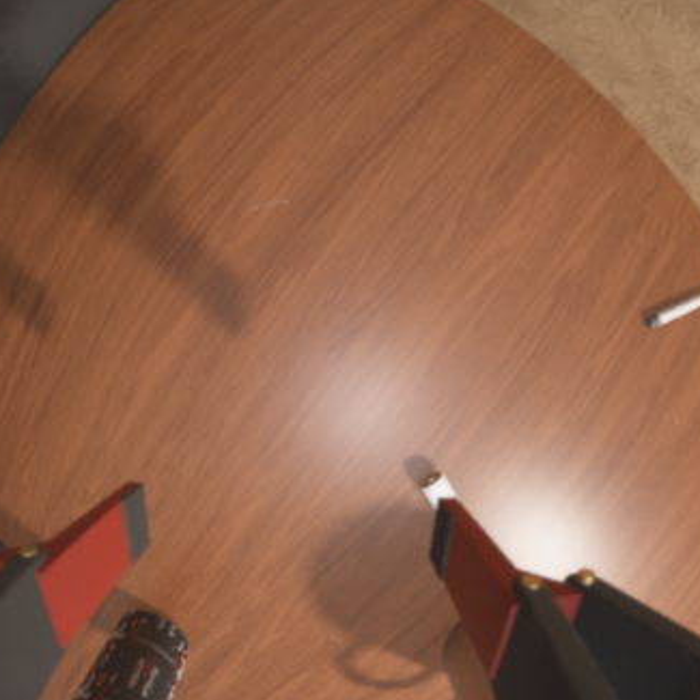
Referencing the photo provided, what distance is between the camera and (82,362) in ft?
0.654

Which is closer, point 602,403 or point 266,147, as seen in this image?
point 266,147

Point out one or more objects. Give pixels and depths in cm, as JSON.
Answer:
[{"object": "pencil", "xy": [681, 309], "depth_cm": 21.4}]

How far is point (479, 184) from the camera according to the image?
0.208 metres

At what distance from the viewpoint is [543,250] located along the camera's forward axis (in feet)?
0.698

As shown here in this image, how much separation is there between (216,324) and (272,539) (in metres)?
0.124

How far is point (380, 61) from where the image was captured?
0.200 metres

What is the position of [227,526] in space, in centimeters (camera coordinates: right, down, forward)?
(-6.9, 9.9, 21.0)

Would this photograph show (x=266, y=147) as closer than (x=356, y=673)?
Yes

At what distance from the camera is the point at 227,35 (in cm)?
19.3

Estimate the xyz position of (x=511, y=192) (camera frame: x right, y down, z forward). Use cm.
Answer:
(9.0, -9.0, 21.0)

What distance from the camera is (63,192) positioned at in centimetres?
19.2

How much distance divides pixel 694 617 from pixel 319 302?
462 millimetres

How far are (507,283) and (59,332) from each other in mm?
253

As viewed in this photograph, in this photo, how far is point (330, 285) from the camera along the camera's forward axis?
20.6 centimetres

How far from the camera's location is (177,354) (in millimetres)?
203

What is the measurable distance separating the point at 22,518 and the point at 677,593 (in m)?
0.536
